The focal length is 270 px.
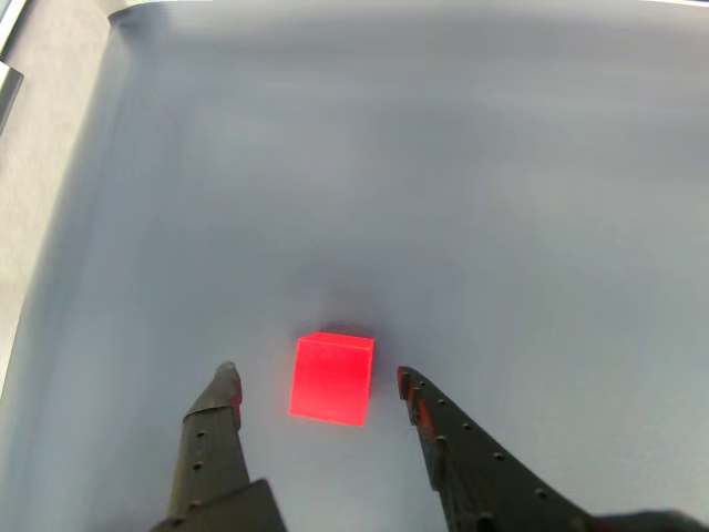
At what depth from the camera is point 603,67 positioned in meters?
0.162

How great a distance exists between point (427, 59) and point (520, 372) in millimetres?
197

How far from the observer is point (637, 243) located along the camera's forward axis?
0.502 ft

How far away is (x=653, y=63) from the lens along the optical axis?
0.159 metres

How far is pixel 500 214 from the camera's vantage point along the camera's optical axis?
16.2 centimetres

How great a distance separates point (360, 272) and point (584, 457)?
15.8 centimetres

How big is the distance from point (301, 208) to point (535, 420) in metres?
0.182

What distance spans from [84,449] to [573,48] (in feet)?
1.287

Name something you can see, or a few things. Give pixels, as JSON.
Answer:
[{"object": "red cube", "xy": [330, 377]}]

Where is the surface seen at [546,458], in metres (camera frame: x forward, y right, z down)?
(0.148, 0.110, 0.105)

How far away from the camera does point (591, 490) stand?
0.475 feet

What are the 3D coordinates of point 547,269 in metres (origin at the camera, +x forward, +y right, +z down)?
(0.157, 0.116, 0.002)

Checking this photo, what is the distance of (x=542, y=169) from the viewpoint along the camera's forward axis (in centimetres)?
16.2

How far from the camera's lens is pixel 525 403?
151mm

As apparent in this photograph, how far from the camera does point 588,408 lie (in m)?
0.149
